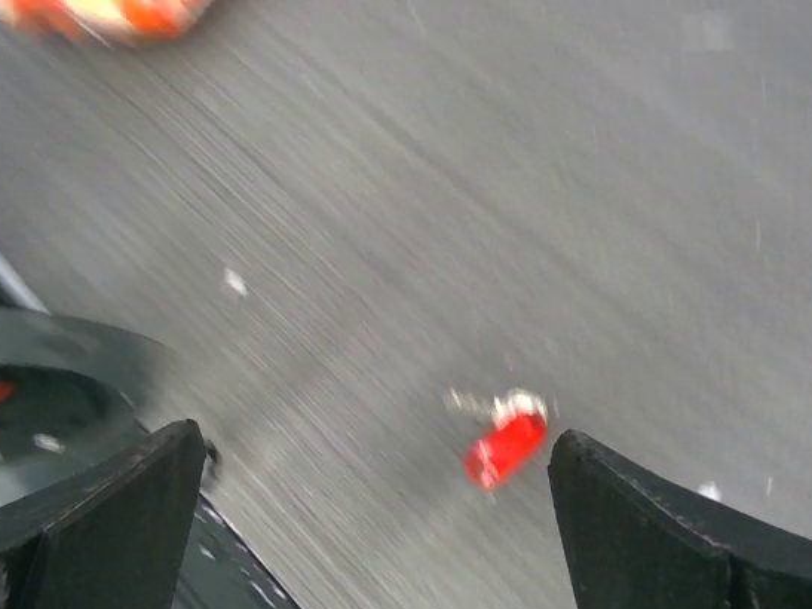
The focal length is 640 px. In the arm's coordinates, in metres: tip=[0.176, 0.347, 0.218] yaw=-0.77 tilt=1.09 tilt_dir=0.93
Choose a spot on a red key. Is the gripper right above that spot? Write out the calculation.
Red key: at (509, 444)
Where the gripper would land: (466, 471)
Gap right in the image ≈ 0.023 m
Gap up in the image ≈ 0.014 m
Image right, in the arm's axes = (cos(yaw), sin(yaw)) = (cos(-0.77), sin(-0.77)) = (0.718, -0.696)
Image up, in the arm's axes = (-sin(yaw), cos(yaw)) = (0.696, 0.718)
Move = gap right × image right + gap up × image up = 0.023 × (0.718, -0.696) + 0.014 × (0.696, 0.718) = (0.026, -0.006) m
Target = tip + move = (0.176, 0.347) + (0.026, -0.006) = (0.202, 0.341) m
Length of the move = √(0.026² + (-0.006)²) = 0.027 m
Lined up (within 0.02 m)? 0.027 ≥ 0.02, so no
